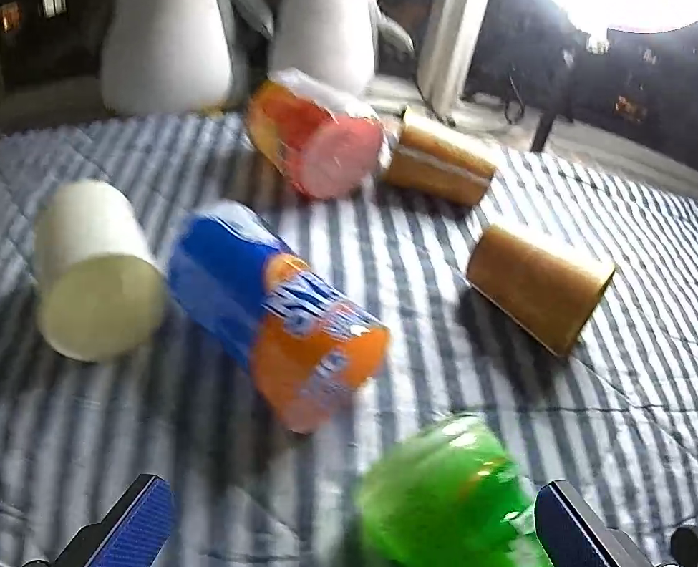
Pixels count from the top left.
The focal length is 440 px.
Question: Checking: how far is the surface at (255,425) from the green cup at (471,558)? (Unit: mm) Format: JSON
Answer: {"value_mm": 127}

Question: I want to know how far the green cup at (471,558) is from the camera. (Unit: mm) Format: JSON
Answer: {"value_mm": 129}

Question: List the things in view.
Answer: A green object, a blue and orange wrapped object, a red and orange object, a cream cylinder, two brown cylindrical objects, a striped cloth, two white and grey figures, a bright lamp and two gripper fingers are in view.

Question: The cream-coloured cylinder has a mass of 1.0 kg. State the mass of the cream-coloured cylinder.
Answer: 1.0 kg

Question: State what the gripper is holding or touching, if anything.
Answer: The gripper does not appear to be holding anything.

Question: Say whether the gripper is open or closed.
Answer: Open

